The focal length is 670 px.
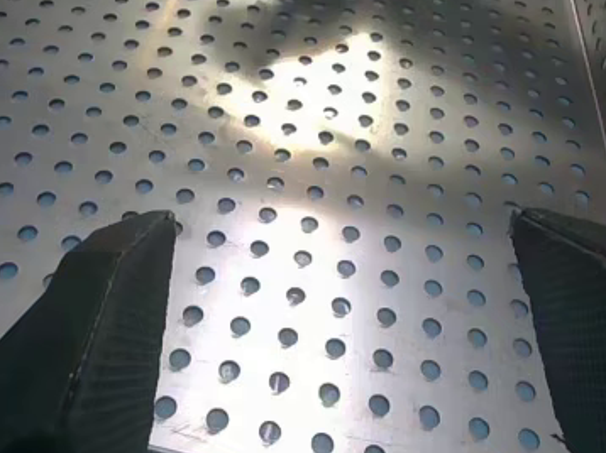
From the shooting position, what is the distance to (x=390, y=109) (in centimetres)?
27.6

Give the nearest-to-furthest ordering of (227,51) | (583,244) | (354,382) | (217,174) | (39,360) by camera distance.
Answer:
(39,360) → (583,244) → (354,382) → (217,174) → (227,51)

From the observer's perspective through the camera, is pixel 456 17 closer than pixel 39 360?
No

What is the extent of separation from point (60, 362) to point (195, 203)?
0.166 meters

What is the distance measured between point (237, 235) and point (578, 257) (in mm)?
150

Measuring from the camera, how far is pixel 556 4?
0.353 meters

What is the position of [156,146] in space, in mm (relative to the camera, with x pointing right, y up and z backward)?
(-54, 30, -242)

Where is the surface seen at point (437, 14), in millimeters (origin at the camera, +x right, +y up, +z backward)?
(67, 107, -328)

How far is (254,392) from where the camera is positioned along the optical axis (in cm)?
19.2

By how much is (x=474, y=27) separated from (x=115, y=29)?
0.173m

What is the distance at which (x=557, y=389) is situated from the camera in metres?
0.094

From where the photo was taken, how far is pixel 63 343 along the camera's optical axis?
0.068 meters

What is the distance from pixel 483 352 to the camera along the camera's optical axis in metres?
0.211

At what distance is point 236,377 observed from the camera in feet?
0.641

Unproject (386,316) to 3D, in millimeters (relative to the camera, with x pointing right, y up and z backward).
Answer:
(26, -29, -214)

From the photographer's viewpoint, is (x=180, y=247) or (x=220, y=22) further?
(x=220, y=22)

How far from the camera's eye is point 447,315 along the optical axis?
21.7cm

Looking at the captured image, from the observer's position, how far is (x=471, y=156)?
26.4 centimetres

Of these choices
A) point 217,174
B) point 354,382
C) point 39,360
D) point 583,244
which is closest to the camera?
point 39,360

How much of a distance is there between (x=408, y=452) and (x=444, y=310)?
0.049 meters

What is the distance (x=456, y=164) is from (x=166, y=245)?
7.08 inches
